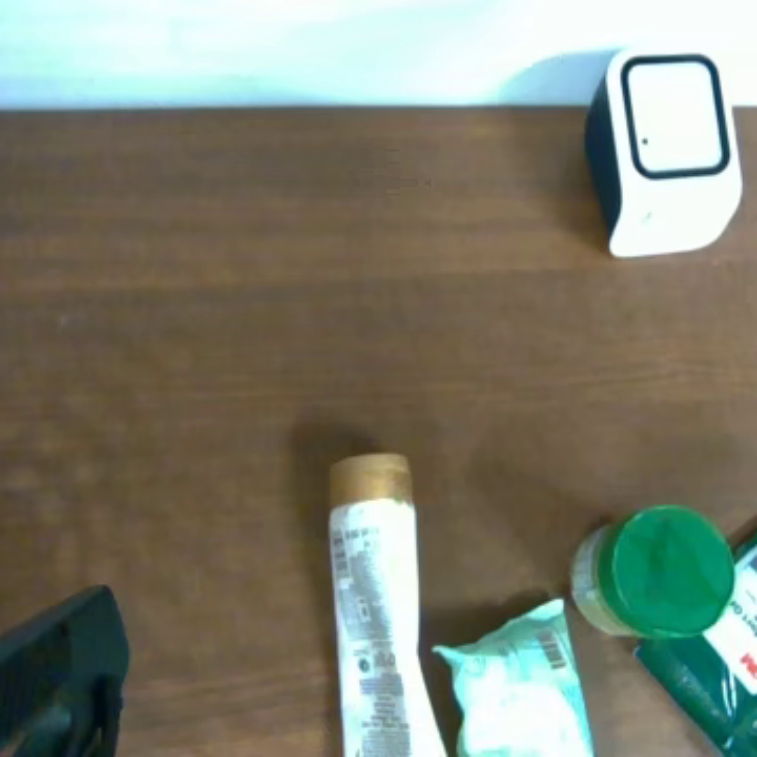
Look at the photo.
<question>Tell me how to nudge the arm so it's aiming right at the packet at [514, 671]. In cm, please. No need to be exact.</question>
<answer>3 to the right; 23 down</answer>
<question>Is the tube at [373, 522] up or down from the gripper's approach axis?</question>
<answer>down</answer>
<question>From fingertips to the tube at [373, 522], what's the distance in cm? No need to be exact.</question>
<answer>29</answer>
